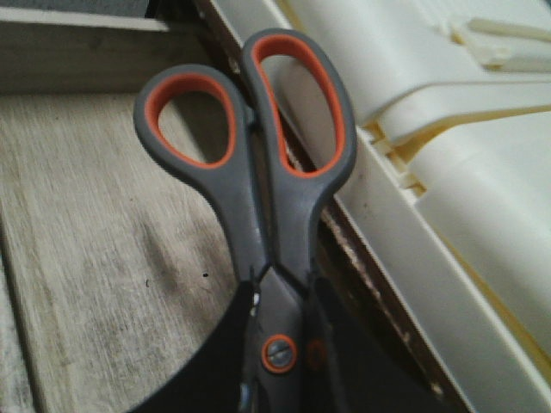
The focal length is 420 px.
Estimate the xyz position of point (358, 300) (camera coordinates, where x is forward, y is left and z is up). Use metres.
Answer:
(0.157, -0.030, -0.038)

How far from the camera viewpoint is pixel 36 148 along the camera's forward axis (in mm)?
210

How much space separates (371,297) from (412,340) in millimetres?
20

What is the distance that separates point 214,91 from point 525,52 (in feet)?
0.483

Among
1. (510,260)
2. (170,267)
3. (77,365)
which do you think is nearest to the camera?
(510,260)

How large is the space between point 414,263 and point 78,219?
15.1cm

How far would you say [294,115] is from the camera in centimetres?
17.3

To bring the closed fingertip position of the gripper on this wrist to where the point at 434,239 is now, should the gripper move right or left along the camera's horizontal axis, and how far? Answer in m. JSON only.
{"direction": "right", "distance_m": 0.051}

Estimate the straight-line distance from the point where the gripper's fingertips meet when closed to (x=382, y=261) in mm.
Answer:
55

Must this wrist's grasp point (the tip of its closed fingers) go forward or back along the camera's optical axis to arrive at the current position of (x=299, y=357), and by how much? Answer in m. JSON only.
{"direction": "back", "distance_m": 0.039}

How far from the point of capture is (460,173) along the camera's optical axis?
0.135 metres

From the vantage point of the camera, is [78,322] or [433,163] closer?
[433,163]

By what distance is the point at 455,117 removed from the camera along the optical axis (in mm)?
143

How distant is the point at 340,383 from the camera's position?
6.6 cm

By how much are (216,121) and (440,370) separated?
0.657ft

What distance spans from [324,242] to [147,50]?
15.6cm

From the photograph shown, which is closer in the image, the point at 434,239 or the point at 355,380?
the point at 355,380

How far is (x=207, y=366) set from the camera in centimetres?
7.3

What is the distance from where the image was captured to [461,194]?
0.441 feet

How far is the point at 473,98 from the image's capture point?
152mm

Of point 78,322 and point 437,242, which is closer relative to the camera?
point 437,242

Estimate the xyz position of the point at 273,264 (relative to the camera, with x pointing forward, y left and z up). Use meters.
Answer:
(0.107, 0.001, -0.017)

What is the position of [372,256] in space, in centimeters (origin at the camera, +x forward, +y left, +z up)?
(15.7, -3.5, -2.2)

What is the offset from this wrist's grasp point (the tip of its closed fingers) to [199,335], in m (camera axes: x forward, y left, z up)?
(0.075, 0.037, -0.031)

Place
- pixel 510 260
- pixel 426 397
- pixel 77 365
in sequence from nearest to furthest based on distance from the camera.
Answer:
pixel 426 397
pixel 510 260
pixel 77 365

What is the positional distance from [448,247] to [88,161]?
0.581 ft

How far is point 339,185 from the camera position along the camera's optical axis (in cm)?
12.3
